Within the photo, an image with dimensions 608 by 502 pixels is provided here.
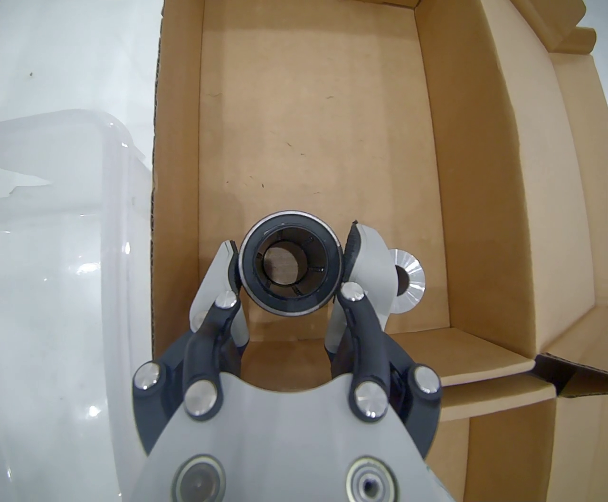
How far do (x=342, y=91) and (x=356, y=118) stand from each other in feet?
0.087

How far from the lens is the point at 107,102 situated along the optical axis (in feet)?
0.588

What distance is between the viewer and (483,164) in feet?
0.502

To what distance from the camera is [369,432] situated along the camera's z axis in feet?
0.169

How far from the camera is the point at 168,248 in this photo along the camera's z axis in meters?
0.123

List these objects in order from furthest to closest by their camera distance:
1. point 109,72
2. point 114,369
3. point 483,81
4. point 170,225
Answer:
point 109,72 → point 483,81 → point 170,225 → point 114,369

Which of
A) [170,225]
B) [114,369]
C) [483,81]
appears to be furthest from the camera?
[483,81]

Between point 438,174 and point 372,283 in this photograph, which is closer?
point 372,283

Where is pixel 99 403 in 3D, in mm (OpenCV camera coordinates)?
(-152, 123, 162)

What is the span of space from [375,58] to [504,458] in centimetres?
34.4

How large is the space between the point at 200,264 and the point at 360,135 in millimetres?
167

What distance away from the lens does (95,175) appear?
123 millimetres

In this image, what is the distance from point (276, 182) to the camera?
0.594 ft

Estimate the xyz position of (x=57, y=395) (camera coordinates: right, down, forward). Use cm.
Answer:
(-18.7, 11.9, 15.9)

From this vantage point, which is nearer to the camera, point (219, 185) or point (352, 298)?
point (352, 298)

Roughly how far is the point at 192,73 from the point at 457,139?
209 millimetres

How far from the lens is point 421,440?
0.056 m

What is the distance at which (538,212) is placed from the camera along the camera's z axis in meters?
0.132

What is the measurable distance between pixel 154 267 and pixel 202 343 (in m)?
0.056

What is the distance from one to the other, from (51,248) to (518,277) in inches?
13.08

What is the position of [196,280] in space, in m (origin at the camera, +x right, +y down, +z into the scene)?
(-0.073, 0.027, 0.164)

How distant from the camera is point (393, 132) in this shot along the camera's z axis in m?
0.192
